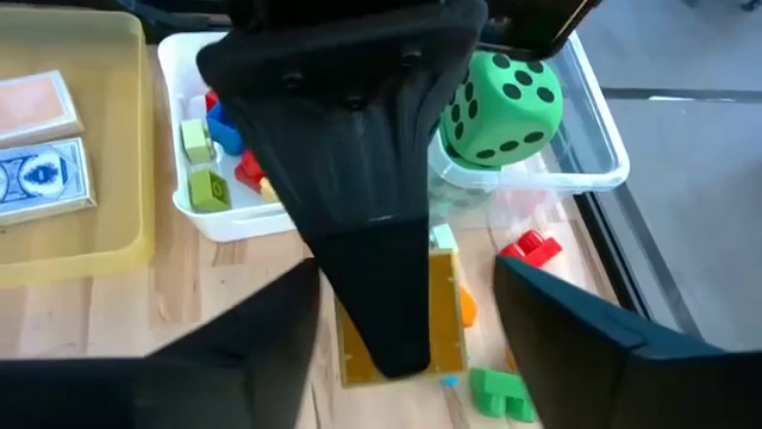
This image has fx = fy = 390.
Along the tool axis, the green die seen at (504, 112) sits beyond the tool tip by 23 centimeters.
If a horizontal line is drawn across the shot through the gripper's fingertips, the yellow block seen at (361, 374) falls below it.
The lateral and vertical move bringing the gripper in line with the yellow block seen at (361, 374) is 2 centimeters to the left and 2 centimeters down.
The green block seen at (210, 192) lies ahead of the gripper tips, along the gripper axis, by 24 centimeters.
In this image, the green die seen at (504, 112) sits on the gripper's right.
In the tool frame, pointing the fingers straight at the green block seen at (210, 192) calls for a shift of 16 centimeters to the left and 5 centimeters down.
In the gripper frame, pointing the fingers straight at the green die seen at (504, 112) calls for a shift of 9 centimeters to the right and 2 centimeters up.
